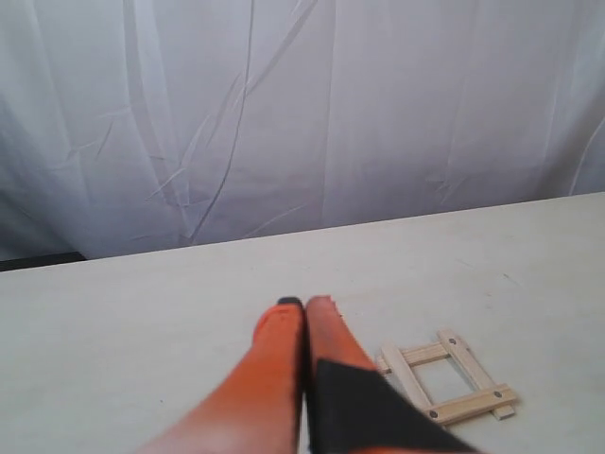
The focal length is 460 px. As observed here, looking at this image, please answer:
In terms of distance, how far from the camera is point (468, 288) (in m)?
0.633

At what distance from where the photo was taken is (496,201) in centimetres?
98.6

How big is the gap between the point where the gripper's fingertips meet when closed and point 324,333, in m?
0.025

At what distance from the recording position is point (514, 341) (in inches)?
21.73

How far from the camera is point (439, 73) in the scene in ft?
2.603

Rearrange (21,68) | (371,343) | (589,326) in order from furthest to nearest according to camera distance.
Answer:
1. (21,68)
2. (589,326)
3. (371,343)

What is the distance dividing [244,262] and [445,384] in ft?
1.000

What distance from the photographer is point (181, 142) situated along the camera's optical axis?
746mm

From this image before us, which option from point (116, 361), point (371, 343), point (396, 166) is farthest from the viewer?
point (396, 166)

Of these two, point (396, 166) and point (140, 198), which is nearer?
point (140, 198)

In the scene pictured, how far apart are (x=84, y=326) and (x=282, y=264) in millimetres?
259

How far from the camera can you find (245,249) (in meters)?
0.688

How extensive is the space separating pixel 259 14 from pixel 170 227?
0.386 meters

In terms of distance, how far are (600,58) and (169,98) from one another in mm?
762

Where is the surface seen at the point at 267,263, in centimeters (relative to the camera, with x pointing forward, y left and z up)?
(66.1, 4.8, -8.2)

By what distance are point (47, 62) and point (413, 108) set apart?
571mm

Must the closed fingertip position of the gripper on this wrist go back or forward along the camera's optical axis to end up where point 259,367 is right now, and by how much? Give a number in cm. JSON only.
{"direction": "back", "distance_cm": 3.7}

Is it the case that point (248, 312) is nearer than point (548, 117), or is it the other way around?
point (248, 312)

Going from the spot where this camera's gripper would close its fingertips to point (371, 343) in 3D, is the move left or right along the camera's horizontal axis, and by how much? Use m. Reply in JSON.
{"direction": "right", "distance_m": 0.078}

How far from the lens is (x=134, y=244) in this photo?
0.822 meters

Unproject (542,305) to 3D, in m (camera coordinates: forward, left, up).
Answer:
(0.613, -0.314, -0.130)

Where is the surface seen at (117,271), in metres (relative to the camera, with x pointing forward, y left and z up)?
(0.626, 0.246, -0.089)

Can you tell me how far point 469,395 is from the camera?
1.517ft

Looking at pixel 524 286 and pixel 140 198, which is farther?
pixel 140 198

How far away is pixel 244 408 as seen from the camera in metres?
0.070

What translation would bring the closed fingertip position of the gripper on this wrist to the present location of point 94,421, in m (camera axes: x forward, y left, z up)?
(0.316, 0.194, -0.168)

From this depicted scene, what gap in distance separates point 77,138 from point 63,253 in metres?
0.271
